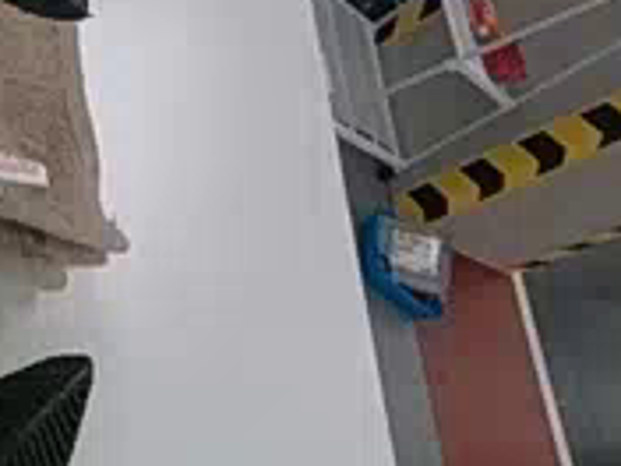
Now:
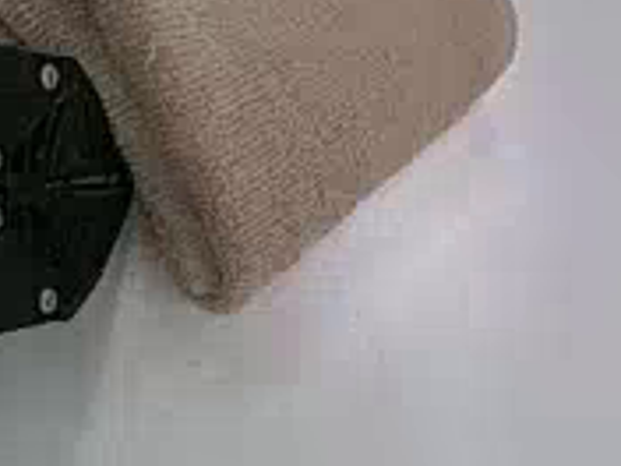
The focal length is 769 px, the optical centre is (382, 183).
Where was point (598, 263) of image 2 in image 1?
[198, 119]
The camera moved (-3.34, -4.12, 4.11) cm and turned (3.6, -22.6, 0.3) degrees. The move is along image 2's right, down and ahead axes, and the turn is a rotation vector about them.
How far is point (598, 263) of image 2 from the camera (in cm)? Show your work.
Same point in image 1: (198, 119)
Lens distortion: small
Corrected for the turn = (198, 119) rotated by (-3.6, 22.6, -0.3) degrees = (506, 169)
Parallax in y = 169 - 263 = -94 px
Pixels from centre = 169 - 183 = -14 px
Depth = (focal length * move down - pixels from centre * move ahead) / parallax = (769 * (-4.12) - (-14) * 4.11) / (-94) = (-3168.28 - (-57.54)) / (-94) = -3110.74 / (-94) = 33.1 cm
